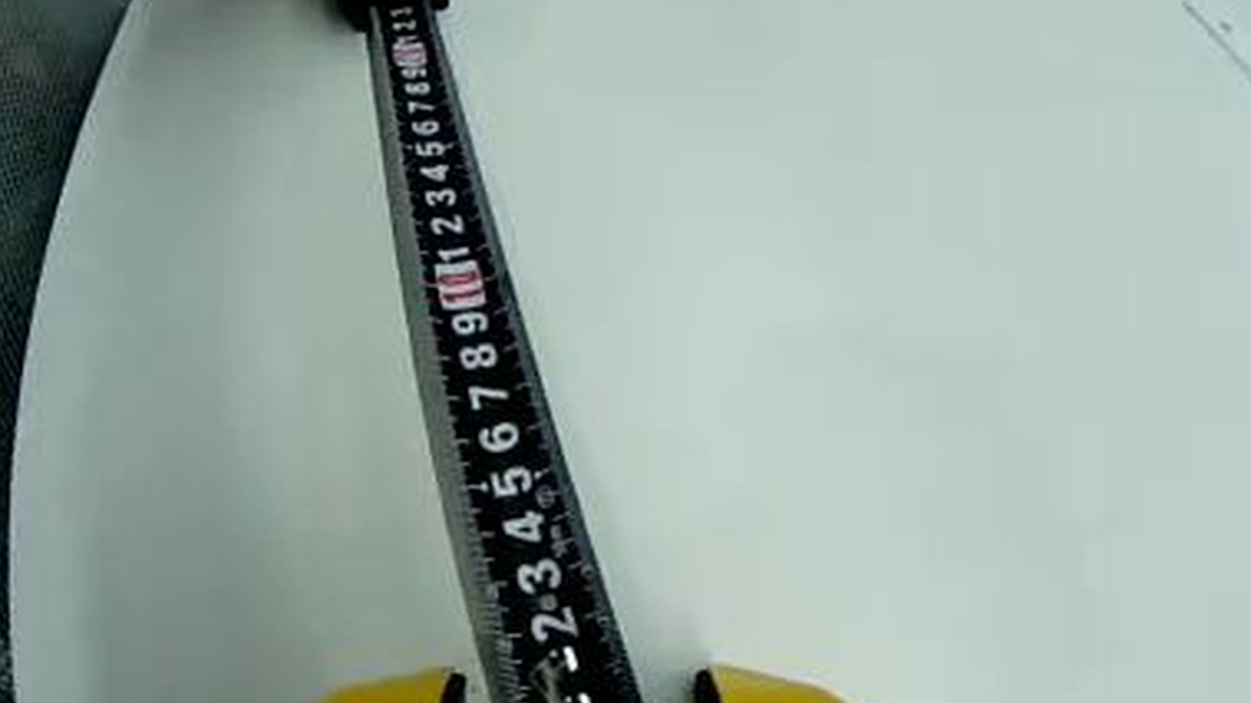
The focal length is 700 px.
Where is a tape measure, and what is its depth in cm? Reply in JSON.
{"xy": [556, 661], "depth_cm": 12.2}
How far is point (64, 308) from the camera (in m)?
0.180
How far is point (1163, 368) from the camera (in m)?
0.154
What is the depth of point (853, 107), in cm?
20.4
